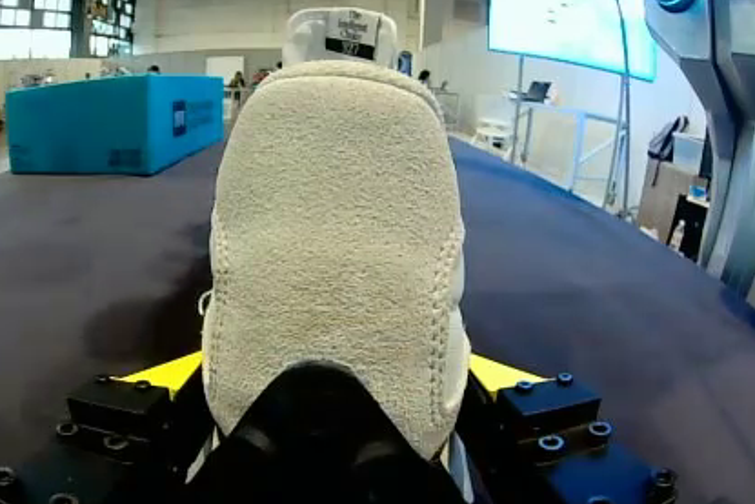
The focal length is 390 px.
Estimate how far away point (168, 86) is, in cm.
50.8
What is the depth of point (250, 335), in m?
0.082
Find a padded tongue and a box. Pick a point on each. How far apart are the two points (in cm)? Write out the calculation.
Padded tongue: at (337, 228), depth ≈ 8.6 cm
Box: at (131, 126), depth ≈ 46.0 cm
Gap across the image ≈ 30.0 cm
Depth gap = 46.0 − 8.6 = 37.4 cm
Straight-line distance = √(gap across the image² + depth gap²) = √(30.0² + 37.4²) = 47.9 cm
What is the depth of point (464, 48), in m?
5.098
